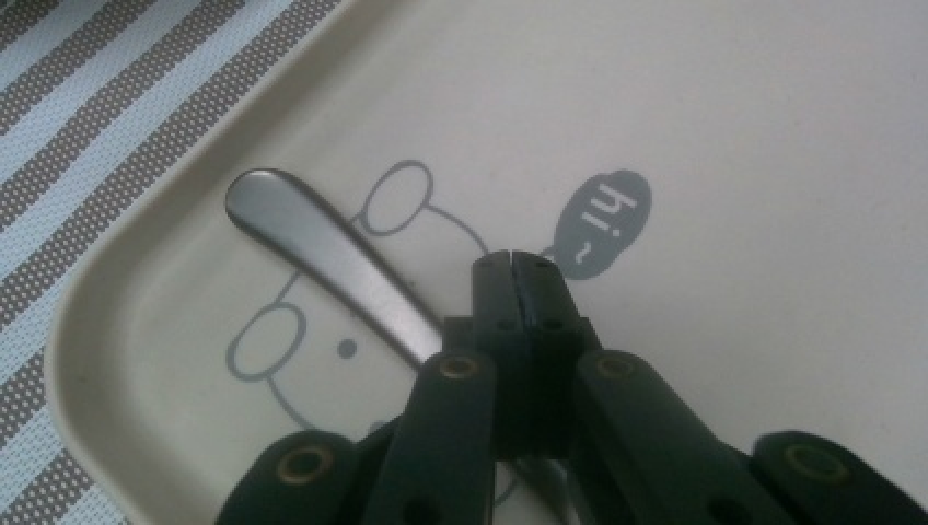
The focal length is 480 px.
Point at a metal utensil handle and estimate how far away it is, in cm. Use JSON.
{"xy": [274, 206], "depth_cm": 11.7}
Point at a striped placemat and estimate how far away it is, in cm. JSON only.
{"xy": [128, 73], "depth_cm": 13.4}
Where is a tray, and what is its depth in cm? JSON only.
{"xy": [670, 143], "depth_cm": 12.2}
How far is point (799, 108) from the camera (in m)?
0.123
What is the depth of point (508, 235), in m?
0.118
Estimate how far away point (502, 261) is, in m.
0.099
